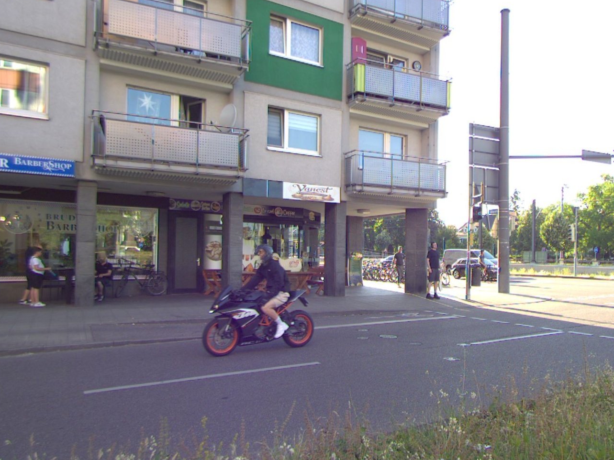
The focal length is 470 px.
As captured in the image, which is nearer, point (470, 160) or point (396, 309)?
point (396, 309)

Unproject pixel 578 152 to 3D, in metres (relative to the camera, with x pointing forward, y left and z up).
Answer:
(21.05, -12.76, 3.51)

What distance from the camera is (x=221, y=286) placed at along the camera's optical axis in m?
14.4

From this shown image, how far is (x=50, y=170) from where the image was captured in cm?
1203

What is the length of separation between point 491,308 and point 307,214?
8874mm

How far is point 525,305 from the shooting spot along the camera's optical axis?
13445 millimetres

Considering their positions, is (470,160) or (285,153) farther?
(470,160)

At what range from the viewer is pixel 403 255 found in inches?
693

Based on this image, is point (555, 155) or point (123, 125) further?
point (555, 155)

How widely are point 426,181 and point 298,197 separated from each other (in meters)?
4.46

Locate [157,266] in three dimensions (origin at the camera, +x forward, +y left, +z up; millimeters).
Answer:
(15910, 4807, -1143)

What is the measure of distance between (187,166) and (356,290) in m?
7.19

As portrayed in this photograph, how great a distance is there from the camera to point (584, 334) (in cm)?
831

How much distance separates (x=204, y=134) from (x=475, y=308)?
352 inches

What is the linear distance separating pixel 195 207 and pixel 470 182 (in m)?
9.54

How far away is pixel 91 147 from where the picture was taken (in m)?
12.6

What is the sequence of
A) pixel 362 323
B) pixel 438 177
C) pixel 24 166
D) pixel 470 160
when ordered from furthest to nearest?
pixel 470 160, pixel 438 177, pixel 24 166, pixel 362 323

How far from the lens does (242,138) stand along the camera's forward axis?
13.4m

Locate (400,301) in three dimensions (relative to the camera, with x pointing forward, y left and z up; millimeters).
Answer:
(14295, -2911, -2113)

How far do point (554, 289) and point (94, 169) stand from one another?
17.5m

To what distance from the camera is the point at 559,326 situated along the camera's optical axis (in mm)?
9395

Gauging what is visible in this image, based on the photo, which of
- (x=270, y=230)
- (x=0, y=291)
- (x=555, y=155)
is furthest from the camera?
(x=270, y=230)

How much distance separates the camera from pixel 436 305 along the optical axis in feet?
45.1
